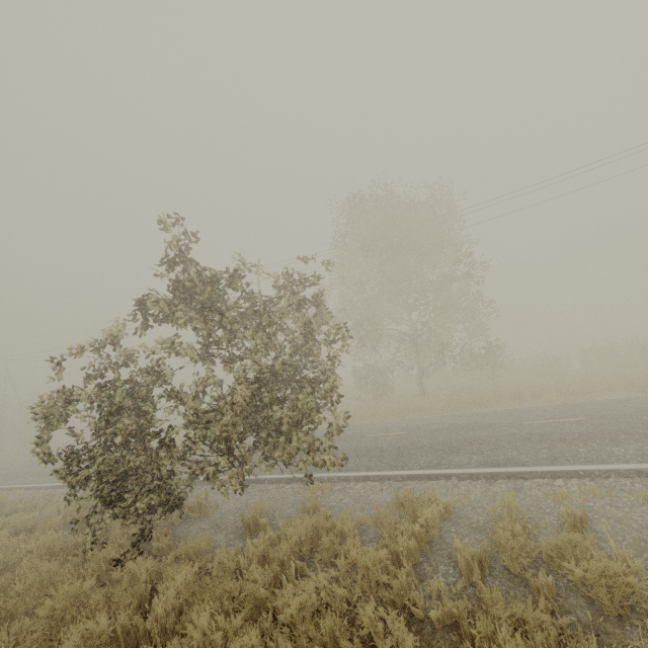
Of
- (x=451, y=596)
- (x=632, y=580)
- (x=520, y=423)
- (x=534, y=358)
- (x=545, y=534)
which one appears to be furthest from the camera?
(x=534, y=358)

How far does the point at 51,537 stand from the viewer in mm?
6113

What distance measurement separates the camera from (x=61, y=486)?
13.2 metres

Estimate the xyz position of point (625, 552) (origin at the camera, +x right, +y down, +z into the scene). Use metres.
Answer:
(3.38, 2.56, 3.63)

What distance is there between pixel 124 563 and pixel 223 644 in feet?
10.4

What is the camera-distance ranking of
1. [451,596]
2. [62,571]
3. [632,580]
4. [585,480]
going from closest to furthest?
[632,580], [451,596], [62,571], [585,480]

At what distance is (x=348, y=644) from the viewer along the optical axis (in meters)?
3.17

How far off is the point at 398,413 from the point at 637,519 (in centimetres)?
1314

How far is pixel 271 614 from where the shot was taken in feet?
12.8

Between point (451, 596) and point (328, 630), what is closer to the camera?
point (328, 630)

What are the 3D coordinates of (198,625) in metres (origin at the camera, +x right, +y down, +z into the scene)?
(-1.28, 3.08, 3.31)

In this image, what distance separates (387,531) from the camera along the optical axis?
15.7ft

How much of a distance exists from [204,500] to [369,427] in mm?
7515

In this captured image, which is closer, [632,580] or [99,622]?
[632,580]

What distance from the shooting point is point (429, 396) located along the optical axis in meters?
19.8

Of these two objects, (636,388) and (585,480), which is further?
(636,388)

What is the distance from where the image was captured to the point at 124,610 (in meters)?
4.29

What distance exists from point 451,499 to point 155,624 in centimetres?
474

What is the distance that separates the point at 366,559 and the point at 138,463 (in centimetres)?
404

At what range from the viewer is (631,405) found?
31.4ft
